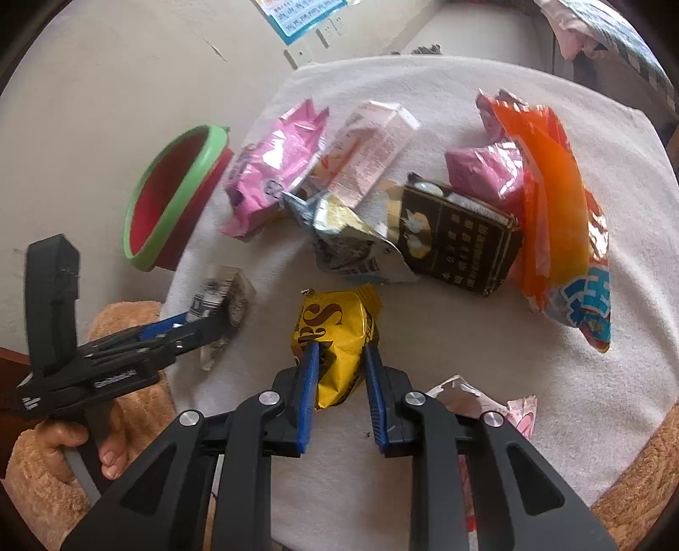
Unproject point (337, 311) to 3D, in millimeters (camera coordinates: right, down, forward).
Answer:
(-1, 13, 130)

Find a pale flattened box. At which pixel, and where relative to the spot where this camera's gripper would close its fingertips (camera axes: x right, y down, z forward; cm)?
(374, 148), offset (2.3, -13.3, 3.5)

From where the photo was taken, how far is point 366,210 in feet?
0.611

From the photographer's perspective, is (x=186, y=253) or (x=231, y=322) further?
(x=186, y=253)

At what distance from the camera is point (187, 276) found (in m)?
0.244

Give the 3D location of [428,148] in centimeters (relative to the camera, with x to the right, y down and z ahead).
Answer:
(7.1, -11.0, 18.1)

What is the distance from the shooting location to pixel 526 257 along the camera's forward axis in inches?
4.19

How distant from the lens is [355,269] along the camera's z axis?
0.497ft

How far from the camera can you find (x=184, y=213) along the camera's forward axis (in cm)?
24.8

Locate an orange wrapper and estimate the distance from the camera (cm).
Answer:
(556, 212), 8.6 cm

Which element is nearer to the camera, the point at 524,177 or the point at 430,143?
the point at 524,177

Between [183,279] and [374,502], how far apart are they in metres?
0.271

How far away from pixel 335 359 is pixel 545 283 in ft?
0.358

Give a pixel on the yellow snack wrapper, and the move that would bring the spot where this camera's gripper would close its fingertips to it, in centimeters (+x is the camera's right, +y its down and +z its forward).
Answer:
(335,335), offset (-0.3, -1.4, -1.0)

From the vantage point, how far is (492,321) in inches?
5.32

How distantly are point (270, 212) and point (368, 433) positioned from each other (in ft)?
0.493

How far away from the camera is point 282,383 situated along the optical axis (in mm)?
89

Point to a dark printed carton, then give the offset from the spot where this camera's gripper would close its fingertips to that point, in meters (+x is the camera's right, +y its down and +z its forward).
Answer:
(463, 237), offset (0.061, -0.061, -0.010)

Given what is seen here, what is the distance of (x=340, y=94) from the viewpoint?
0.775 ft

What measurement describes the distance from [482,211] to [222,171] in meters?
0.287

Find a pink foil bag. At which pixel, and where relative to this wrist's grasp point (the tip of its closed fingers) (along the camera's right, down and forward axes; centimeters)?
(272, 170), offset (-4.7, -11.5, 3.1)

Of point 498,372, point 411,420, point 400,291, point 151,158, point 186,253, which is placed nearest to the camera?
point 411,420
